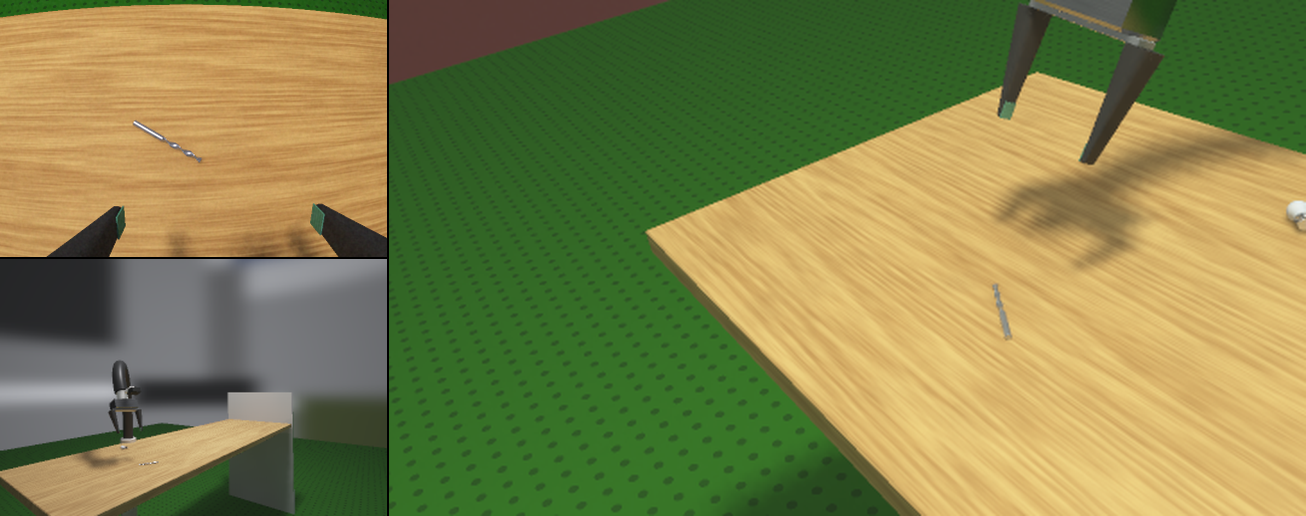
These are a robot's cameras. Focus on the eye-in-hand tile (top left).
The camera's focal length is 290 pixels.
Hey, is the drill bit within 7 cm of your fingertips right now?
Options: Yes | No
No
